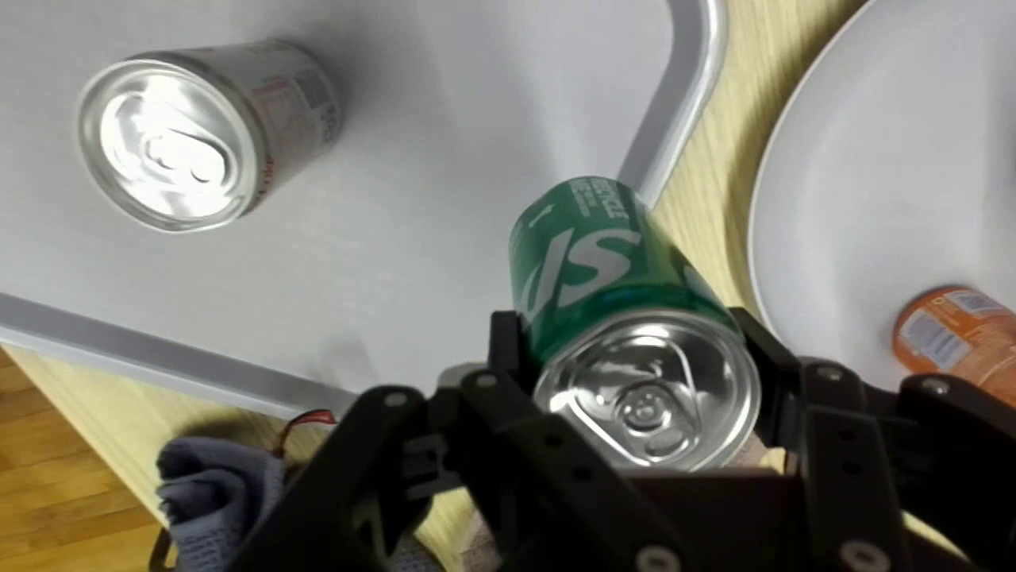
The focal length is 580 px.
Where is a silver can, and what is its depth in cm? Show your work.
Pixel: (214, 135)
Edges: (202, 47), (219, 226)
Apparent size = √((219 - 202)² + (226 - 47)²) = 180 px
Physical size ≈ 5.7 cm
Distance = focal length · physical size / apparent size = 580 · 5.7 / 180 = 18.4 cm
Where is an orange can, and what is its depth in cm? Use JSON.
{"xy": [948, 338], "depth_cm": 29.7}
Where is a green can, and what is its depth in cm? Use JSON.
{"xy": [588, 255], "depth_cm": 15.4}
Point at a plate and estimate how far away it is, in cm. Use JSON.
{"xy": [864, 168], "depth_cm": 29.4}
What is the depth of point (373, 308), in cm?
32.1
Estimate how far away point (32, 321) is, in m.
0.310
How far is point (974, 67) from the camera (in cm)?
27.5
